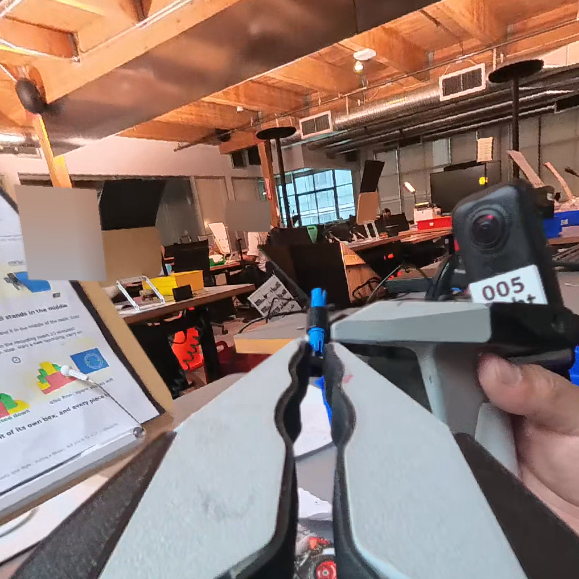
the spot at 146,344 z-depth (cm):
208
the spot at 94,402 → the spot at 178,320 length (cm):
178
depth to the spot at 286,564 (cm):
7
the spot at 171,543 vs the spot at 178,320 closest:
spot at 171,543
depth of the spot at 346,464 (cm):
8
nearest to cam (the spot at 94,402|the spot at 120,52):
spot at 94,402
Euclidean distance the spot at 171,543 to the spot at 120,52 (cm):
650
